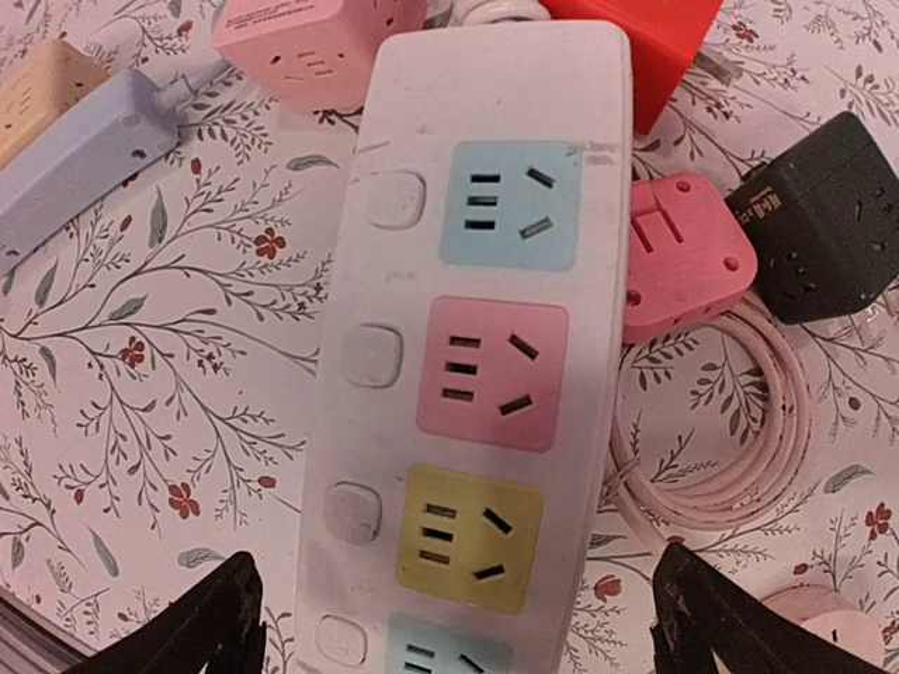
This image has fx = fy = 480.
> TCP to the pink plastic plug seen at [694, 263], side/vertical/depth components? Answer in millimetres. Positive means right and down and forward.
[+81, -47, +80]
> How far must the end effector move forward until its tips are level with the red cube adapter seen at [666, 31]? Answer in millimetres.
85
> How far left or right should I steer the arm to line up with the red cube adapter seen at [666, 31]? Answer in millimetres. Positive means right.
+67
